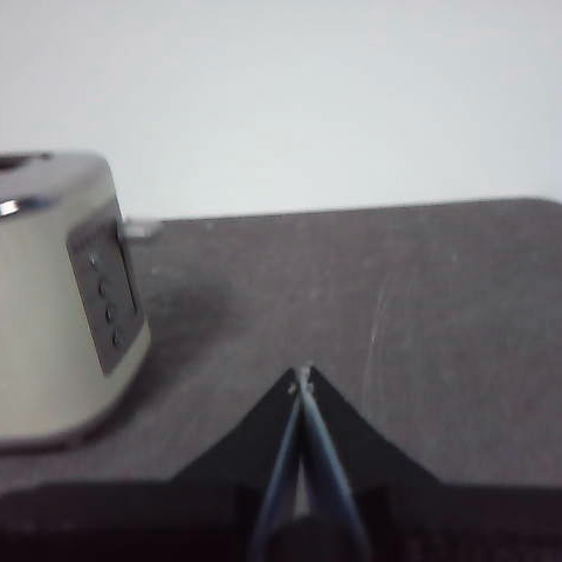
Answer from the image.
To be level with the boxy cream toaster, the gripper must still advance 18.3cm.
The lateral shift required before the jaws line up with the boxy cream toaster is 16.3cm to the left.
